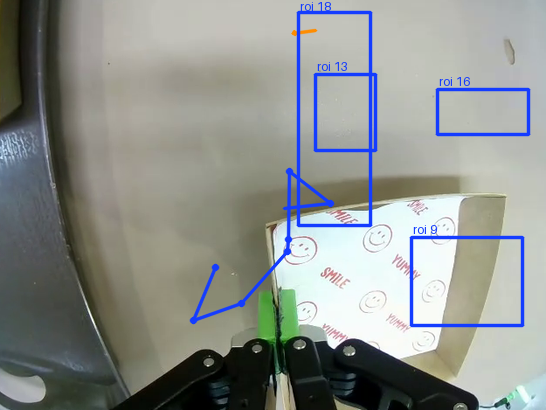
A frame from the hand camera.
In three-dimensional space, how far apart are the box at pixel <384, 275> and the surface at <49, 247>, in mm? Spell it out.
two hundred three millimetres
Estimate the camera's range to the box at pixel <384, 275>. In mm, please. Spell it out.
one hundred eighty millimetres
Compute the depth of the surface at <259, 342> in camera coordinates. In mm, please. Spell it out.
one hundred one millimetres
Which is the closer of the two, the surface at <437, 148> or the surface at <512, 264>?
the surface at <437, 148>
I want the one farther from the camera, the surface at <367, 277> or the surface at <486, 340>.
the surface at <486, 340>
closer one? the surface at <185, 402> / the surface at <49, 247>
the surface at <185, 402>
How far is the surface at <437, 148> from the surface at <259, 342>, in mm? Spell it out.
one hundred thirty-six millimetres
